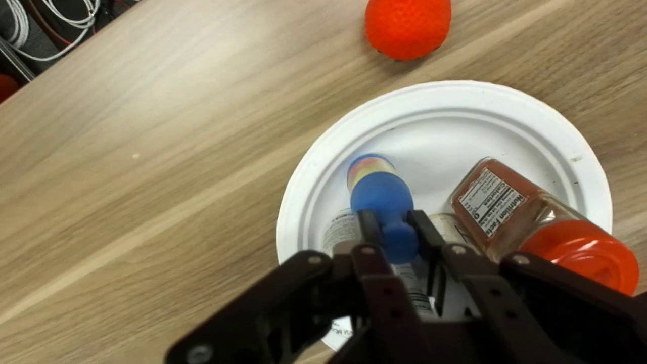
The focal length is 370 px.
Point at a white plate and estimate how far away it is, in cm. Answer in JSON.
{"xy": [436, 125], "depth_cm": 23.4}
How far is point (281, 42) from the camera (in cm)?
22.9
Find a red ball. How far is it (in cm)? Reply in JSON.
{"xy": [407, 23], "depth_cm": 18.4}
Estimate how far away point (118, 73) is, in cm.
24.0
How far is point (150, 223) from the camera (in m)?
0.27
